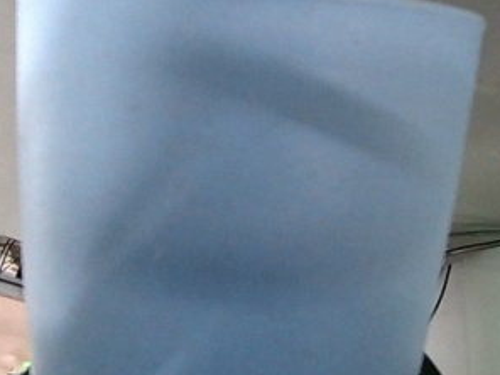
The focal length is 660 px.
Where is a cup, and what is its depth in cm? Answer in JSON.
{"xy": [240, 257], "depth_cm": 8.5}
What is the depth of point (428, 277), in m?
0.10
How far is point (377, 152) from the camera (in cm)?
8.7
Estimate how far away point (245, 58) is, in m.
0.08
